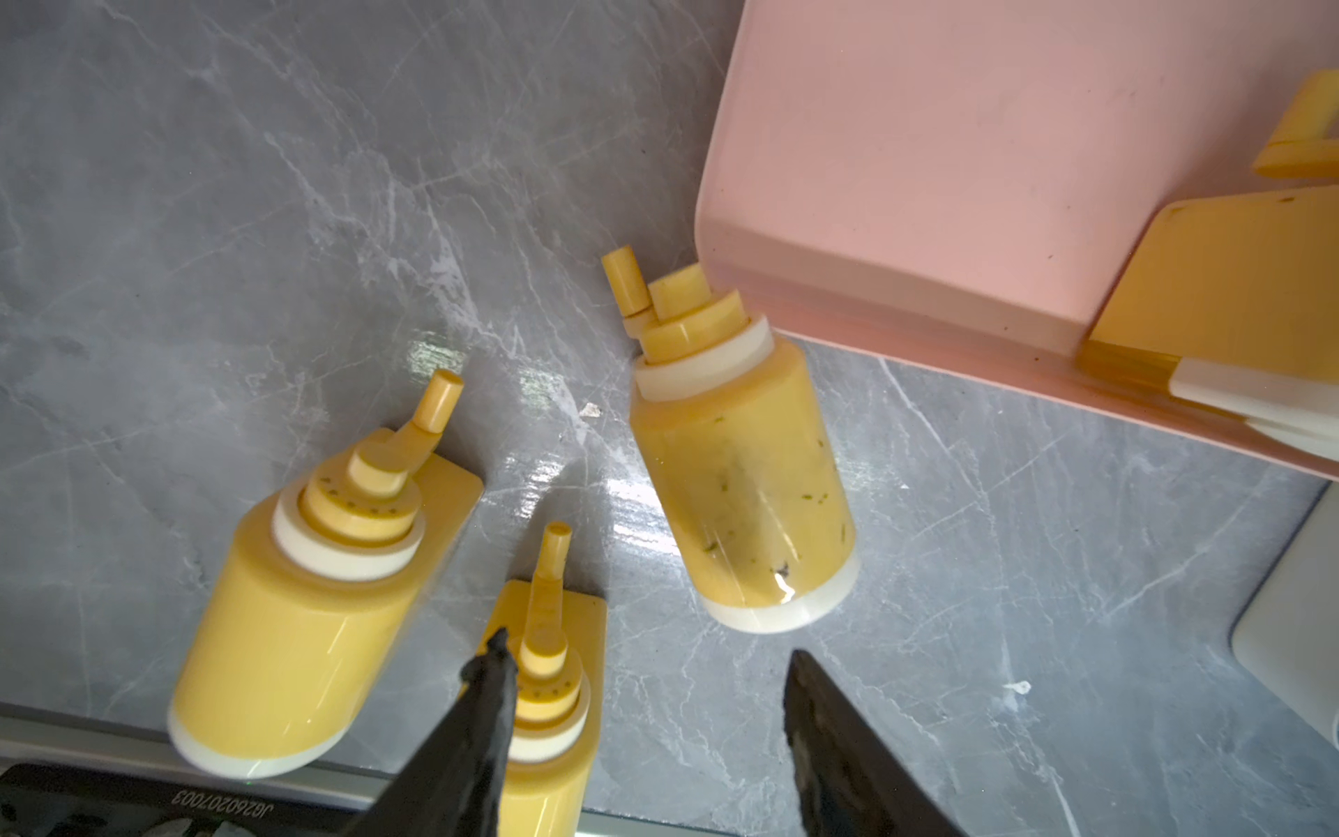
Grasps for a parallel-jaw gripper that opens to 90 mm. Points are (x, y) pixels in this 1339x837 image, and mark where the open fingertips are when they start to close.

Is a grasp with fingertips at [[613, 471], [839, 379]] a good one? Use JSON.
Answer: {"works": true}

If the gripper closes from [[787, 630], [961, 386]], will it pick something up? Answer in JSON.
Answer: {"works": false, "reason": "slips"}

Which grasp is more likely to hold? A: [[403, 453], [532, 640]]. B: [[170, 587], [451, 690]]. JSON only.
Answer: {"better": "B", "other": "finger_hits_object"}

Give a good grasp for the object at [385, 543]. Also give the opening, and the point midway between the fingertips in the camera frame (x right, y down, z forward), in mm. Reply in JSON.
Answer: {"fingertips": [[232, 522], [455, 613]], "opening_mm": 66, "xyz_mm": [-90, 44, 138]}

